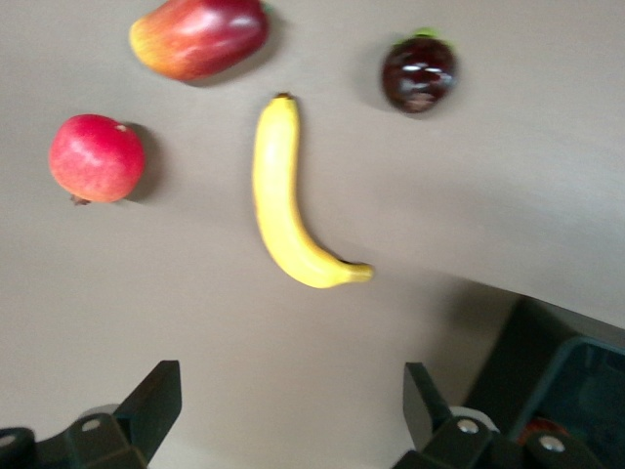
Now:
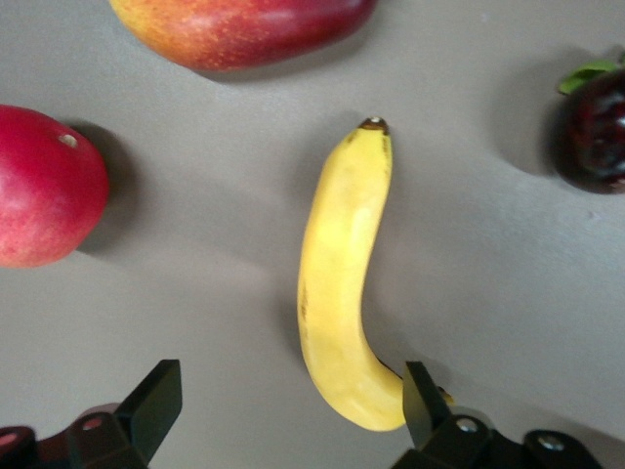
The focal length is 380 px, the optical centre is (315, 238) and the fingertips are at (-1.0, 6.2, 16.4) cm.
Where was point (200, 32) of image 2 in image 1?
[180, 60]
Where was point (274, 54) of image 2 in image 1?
[220, 65]
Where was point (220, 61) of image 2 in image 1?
[193, 73]
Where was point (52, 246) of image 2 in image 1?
[118, 184]
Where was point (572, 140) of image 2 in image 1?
[386, 83]
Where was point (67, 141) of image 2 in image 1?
[120, 128]
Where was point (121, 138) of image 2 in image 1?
[149, 128]
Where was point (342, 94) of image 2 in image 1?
[268, 82]
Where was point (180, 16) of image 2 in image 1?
[169, 53]
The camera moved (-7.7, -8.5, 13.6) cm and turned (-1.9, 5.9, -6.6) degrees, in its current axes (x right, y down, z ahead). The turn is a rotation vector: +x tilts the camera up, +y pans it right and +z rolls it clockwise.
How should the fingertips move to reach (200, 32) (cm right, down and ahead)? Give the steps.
Match in image 1: (180, 60)
Lens distortion: small
Corrected for the turn = (180, 60) rotated by (1.9, -5.9, 6.6) degrees = (155, 19)
Parallax in x = 155 - 200 = -45 px
Pixels from centre = 155 - 315 = -160 px
Depth = (focal length * move right - pixels from centre * move ahead) / parallax = (380 * (-7.7) - (-160) * 13.6) / (-45) = (-2926 - (-2176)) / (-45) = -750 / (-45) = 16.7 cm
Right of the camera ≈ -5.1 cm
Down from the camera ≈ -9.2 cm
Offset = (right, down, depth) - fingertips = (-5.1, -9.2, 16.7) - (-1.0, 6.2, 16.4) = (-4.1, -15.4, 0.3) cm
Between the fingers? no
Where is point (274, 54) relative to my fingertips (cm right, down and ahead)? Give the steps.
Match in image 1: (220, 65)
Lens distortion: small
Corrected for the turn = (220, 65) rotated by (1.9, -5.9, 6.6) degrees = (198, 32)
Parallax in x = 198 - 274 = -76 px
Pixels from centre = 198 - 315 = -117 px
Depth = (focal length * move right - pixels from centre * move ahead) / parallax = (380 * (-7.7) - (-117) * 13.6) / (-76) = (-2926 - (-1591.2)) / (-76) = -1334.8 / (-76) = 17.6 cm
Right of the camera = (x - centre x) * depth / focal length = (274 - 315) * 17.6 / 380 = -1.9 cm
Down from the camera = (y - centre y) * depth / focal length = (54 - 238) * 17.6 / 380 = -8.5 cm
Offset = (right, down, depth) - fingertips = (-1.9, -8.5, 17.6) - (-1.0, 6.2, 16.4) = (-0.9, -14.7, 1.2) cm
Between the fingers? no
